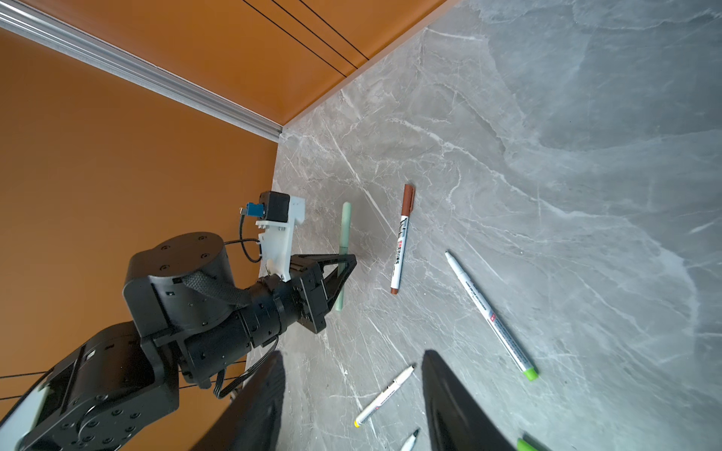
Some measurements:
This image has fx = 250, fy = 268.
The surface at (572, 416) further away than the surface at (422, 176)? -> no
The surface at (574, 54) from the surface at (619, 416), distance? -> 28.4 cm
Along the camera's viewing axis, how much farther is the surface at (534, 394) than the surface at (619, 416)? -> 3.7 cm
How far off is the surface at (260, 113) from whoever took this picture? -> 75.3 cm
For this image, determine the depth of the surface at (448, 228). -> 30.4 cm
